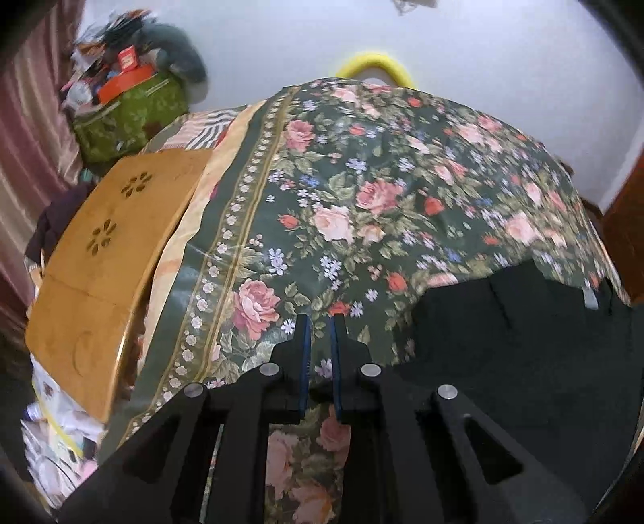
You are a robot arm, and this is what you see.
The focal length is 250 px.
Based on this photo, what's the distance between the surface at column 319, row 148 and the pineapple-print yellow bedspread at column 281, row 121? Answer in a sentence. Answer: I can't spot any pineapple-print yellow bedspread.
Locate the dark green floral bedspread and estimate the distance from the camera (cm). Answer: column 362, row 194, 33.1 centimeters
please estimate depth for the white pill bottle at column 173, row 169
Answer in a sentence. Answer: I can't answer that: there isn't a white pill bottle in the photo.
